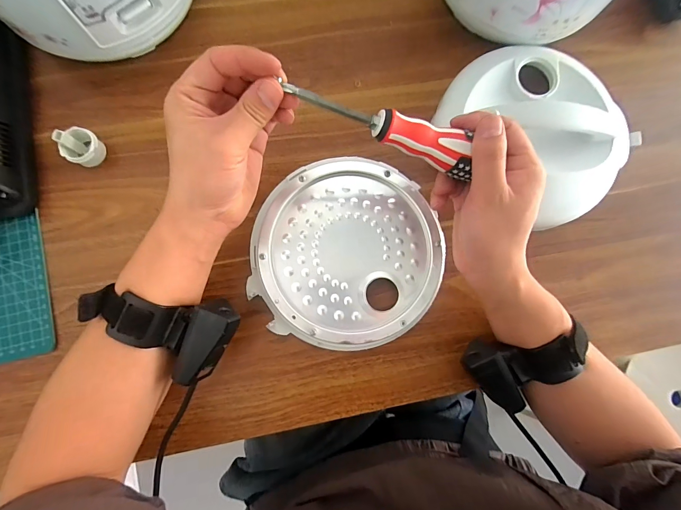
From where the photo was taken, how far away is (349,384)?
332mm

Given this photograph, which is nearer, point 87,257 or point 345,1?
point 87,257

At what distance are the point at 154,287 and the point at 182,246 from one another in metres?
0.038

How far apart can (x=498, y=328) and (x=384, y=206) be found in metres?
0.161

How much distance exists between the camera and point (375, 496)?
12.20 inches

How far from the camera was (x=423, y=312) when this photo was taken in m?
0.334

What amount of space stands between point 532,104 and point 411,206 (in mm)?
177

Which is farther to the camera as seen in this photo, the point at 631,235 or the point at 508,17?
the point at 631,235

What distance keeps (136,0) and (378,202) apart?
292 millimetres

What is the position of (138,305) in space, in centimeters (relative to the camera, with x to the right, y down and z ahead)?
(-15.1, 3.8, 24.6)

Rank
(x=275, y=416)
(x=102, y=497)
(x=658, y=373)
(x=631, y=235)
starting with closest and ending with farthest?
(x=102, y=497) → (x=275, y=416) → (x=631, y=235) → (x=658, y=373)

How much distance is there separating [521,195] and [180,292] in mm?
278

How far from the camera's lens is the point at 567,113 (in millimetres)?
366

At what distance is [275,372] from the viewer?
329 mm

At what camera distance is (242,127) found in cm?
22.8

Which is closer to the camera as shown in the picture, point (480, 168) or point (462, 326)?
point (480, 168)

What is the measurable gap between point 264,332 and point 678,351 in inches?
32.03

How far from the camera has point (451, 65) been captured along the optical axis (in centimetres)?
38.9

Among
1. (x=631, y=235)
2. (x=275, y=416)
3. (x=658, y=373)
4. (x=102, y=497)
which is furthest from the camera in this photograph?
(x=658, y=373)

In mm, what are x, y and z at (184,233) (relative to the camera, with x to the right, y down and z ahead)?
(-118, -16, 249)

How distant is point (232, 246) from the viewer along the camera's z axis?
1.136 ft

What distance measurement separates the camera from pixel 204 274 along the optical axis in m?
0.281

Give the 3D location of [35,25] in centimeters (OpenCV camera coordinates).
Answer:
(-27.1, -20.5, 29.2)
